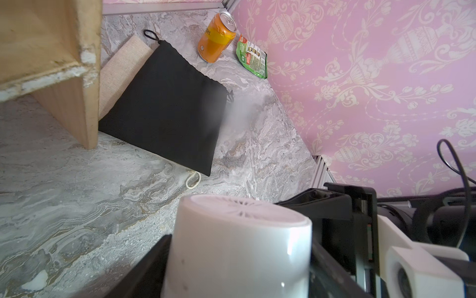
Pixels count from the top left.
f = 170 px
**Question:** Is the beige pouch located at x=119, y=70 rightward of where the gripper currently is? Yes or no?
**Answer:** no

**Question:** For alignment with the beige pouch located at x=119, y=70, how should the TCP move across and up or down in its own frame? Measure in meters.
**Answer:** left by 0.229, then up by 0.064

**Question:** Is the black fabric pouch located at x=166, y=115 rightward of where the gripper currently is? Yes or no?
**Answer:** no

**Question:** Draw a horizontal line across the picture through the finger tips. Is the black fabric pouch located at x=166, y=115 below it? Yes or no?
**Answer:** no

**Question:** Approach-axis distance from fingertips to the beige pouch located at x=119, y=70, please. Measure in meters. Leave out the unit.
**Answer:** 0.294

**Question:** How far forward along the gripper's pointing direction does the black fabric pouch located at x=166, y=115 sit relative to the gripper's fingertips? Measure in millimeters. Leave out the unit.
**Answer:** 278

